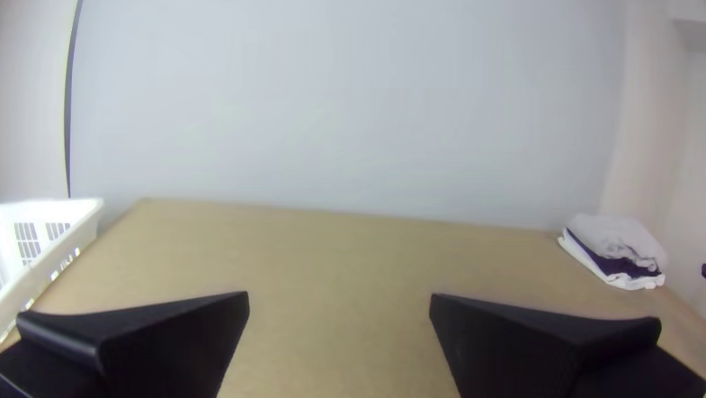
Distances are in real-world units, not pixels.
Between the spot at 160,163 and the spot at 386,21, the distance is 64 centimetres.
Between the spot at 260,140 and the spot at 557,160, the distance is 83 centimetres.
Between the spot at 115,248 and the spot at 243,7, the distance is 57 centimetres.
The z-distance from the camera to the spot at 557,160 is 78 centimetres.
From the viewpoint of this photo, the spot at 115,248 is 30 centimetres away.
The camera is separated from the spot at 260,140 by 68 centimetres.
